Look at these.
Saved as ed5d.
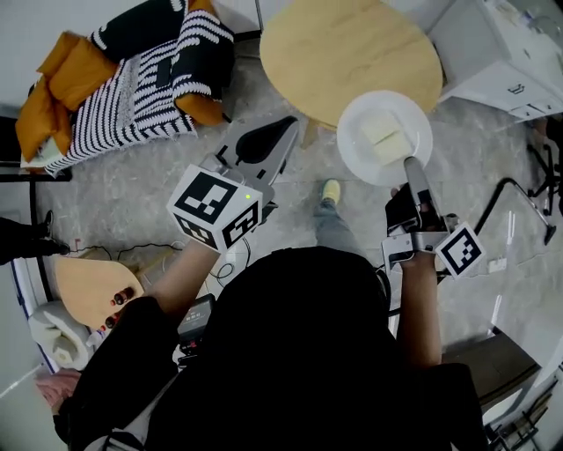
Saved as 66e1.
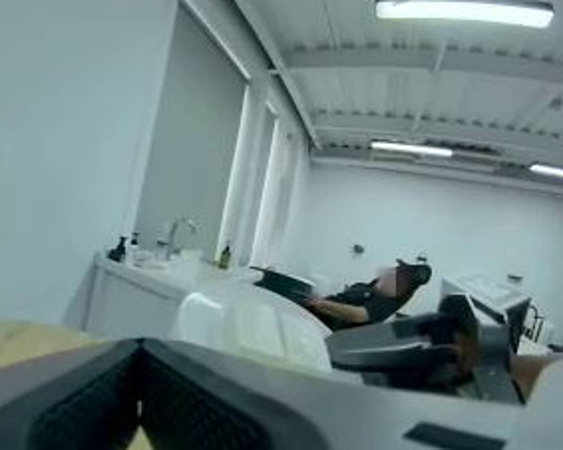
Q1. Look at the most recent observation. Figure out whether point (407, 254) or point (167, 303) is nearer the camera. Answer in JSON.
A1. {"estimate": "point (167, 303)"}

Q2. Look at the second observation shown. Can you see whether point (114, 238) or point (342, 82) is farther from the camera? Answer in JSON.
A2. {"estimate": "point (342, 82)"}

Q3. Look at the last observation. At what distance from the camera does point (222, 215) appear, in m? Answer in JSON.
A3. {"estimate_m": 2.82}

